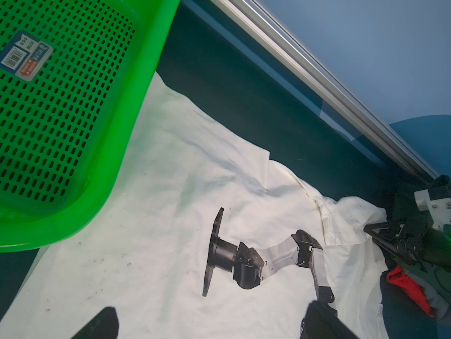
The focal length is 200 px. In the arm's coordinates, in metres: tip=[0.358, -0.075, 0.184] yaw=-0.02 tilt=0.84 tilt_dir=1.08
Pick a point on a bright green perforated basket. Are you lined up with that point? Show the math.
Bright green perforated basket: pixel (25, 144)
Where the gripper would land if lowered straight down: (142, 270)
Offset right in the image ≈ -0.132 m
Offset up in the image ≈ 0.125 m
Image right, in the arm's axes = (cos(yaw), sin(yaw)) = (cos(-0.02), sin(-0.02)) = (1.000, -0.020)
Image up, in the arm's axes = (-sin(yaw), cos(yaw)) = (0.020, 1.000)
Move = offset right × image right + offset up × image up = -0.132 × (1.000, -0.020) + 0.125 × (0.020, 1.000) = (-0.130, 0.128) m
Target = tip + move = (0.358, -0.075) + (-0.130, 0.128) = (0.228, 0.053) m
Distance to move = √((-0.130)² + 0.128²) = 0.182 m
Lined up (within 0.02 m)? 0.182 ≥ 0.02, so no
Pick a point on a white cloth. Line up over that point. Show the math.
White cloth: pixel (131, 264)
Where the gripper would land if lowered straight down: (142, 270)
Offset right in the image ≈ -0.013 m
Offset up in the image ≈ 0.006 m
Image right, in the arm's axes = (cos(yaw), sin(yaw)) = (cos(-0.02), sin(-0.02)) = (1.000, -0.020)
Image up, in the arm's axes = (-sin(yaw), cos(yaw)) = (0.020, 1.000)
Move = offset right × image right + offset up × image up = -0.013 × (1.000, -0.020) + 0.006 × (0.020, 1.000) = (-0.013, 0.006) m
Target = tip + move = (0.358, -0.075) + (-0.013, 0.006) = (0.345, -0.069) m
Distance to move = √((-0.013)² + 0.006²) = 0.014 m
Lined up before the move (within 0.02 m)? 0.014 < 0.02, so yes
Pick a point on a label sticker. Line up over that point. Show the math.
Label sticker: pixel (25, 54)
Where the gripper would land if lowered straight down: (142, 270)
Offset right in the image ≈ -0.149 m
Offset up in the image ≈ 0.225 m
Image right, in the arm's axes = (cos(yaw), sin(yaw)) = (cos(-0.02), sin(-0.02)) = (1.000, -0.020)
Image up, in the arm's axes = (-sin(yaw), cos(yaw)) = (0.020, 1.000)
Move = offset right × image right + offset up × image up = -0.149 × (1.000, -0.020) + 0.225 × (0.020, 1.000) = (-0.144, 0.228) m
Target = tip + move = (0.358, -0.075) + (-0.144, 0.228) = (0.214, 0.153) m
Distance to move = √((-0.144)² + 0.228²) = 0.270 m
Lined up before the move (within 0.02 m)? 0.270 ≥ 0.02, so no
